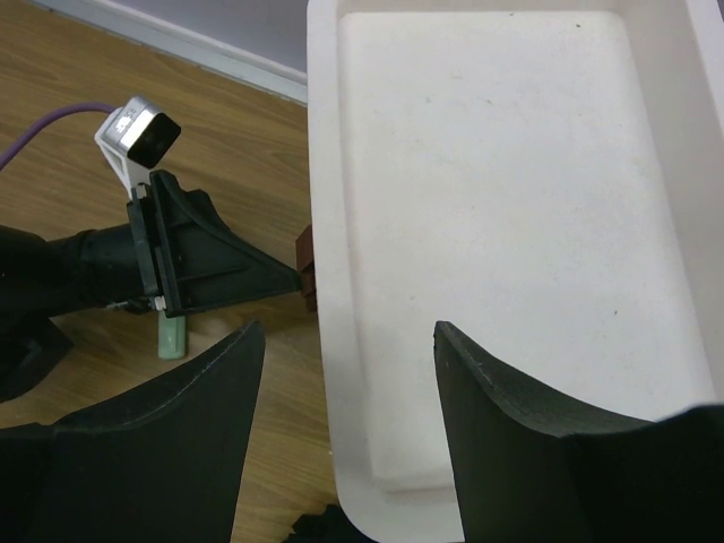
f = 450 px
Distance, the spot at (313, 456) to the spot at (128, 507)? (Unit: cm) 37.3 cm
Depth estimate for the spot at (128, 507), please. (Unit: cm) 6.6 cm
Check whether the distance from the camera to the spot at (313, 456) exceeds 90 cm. no
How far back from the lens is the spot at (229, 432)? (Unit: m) 0.111 m
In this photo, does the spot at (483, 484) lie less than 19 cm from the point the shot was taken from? yes
